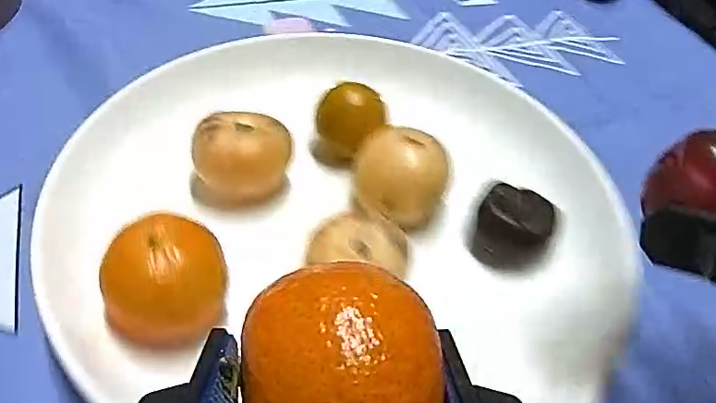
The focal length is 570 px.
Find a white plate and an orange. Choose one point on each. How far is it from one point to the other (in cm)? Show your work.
White plate: pixel (542, 332), depth ~ 22.2 cm
Orange: pixel (342, 357), depth ~ 8.9 cm
Offset in the image plane ~ 9.1 cm
Depth offset = 22.2 - 8.9 = 13.3 cm
Straight-line distance = sqrt(offset in the image plane**2 + depth offset**2) = sqrt(9.1**2 + 13.3**2) = 16.1 cm
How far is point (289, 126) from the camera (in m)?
0.31
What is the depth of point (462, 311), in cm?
23.1
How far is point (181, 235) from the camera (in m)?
0.20
